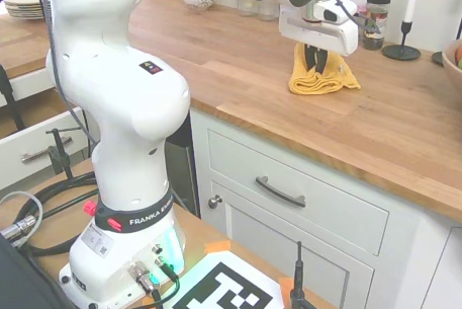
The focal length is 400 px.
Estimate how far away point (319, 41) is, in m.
0.888
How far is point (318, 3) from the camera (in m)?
0.818
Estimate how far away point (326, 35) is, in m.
0.868
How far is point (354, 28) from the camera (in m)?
0.833
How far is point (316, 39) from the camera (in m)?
0.891
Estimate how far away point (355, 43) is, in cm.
85.0
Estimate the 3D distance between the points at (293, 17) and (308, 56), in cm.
9.9
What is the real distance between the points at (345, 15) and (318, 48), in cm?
11.9
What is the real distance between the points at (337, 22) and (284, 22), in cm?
15.9
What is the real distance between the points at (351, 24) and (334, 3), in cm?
5.7
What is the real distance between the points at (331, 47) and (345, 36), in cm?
5.2
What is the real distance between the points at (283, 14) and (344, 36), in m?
0.168
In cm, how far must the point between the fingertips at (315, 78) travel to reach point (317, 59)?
6.6
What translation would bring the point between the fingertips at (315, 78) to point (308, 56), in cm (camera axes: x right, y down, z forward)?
-2.4, -4.9, -3.7
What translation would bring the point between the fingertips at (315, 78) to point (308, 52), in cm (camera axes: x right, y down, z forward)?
-2.5, -5.7, -4.4
